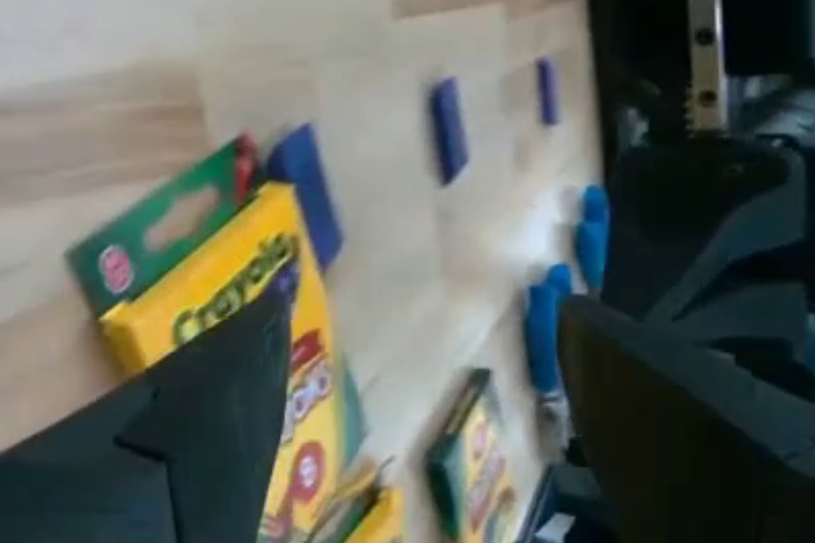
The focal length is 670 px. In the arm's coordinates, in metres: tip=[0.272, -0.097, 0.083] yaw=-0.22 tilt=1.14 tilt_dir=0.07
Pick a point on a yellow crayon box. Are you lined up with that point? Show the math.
Yellow crayon box: at (256, 257)
Going straight down, the gripper lands at: (95, 279)
Offset right in the picture ≈ 0.048 m
Offset up in the picture ≈ -0.002 m
Picture right, in the arm's axes = (cos(yaw), sin(yaw)) = (cos(-0.22), sin(-0.22)) = (0.976, -0.218)
Picture up, in the arm's axes = (-sin(yaw), cos(yaw)) = (0.218, 0.976)
Move = offset right × picture right + offset up × picture up = 0.048 × (0.976, -0.218) + (-0.002) × (0.218, 0.976) = (0.046, -0.012) m
Target = tip + move = (0.272, -0.097) + (0.046, -0.012) = (0.318, -0.109) m
Length of the move = √(0.046² + (-0.012)²) = 0.048 m
Lined up (within 0.02 m)? 0.048 ≥ 0.02, so no
